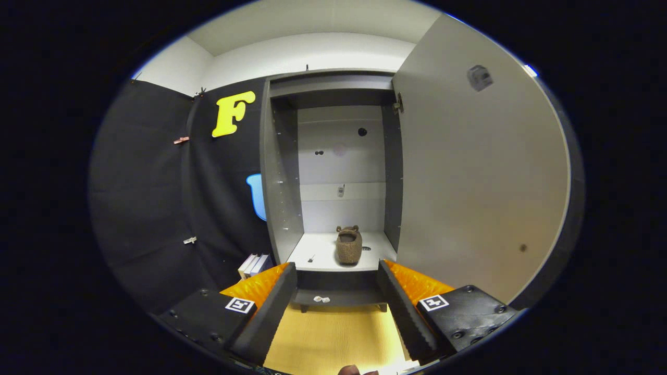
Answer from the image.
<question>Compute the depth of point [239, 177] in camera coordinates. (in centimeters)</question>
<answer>Point [239, 177] sits about 76.7 cm away.</answer>
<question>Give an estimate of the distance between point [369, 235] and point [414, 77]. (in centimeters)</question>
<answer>Just about 63.6 cm.</answer>
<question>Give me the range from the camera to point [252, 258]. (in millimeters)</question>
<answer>Roughly 600 mm.</answer>
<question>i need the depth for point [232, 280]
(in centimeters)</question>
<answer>Around 81.2 cm.</answer>
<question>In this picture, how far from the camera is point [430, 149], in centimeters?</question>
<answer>It's roughly 26.3 cm from the lens.</answer>
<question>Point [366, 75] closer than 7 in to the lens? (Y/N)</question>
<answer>N</answer>
